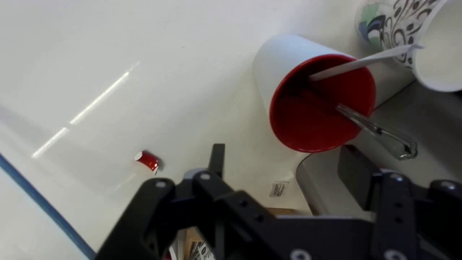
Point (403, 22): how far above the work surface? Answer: 8.6 cm
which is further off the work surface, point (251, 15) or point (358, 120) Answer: point (358, 120)
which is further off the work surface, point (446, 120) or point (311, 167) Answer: point (446, 120)
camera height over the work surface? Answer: 29.4 cm
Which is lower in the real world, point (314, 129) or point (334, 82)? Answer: point (334, 82)
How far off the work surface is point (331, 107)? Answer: 7.8 cm
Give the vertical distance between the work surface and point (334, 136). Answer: 11.2 cm
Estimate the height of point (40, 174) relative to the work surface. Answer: 0.0 cm
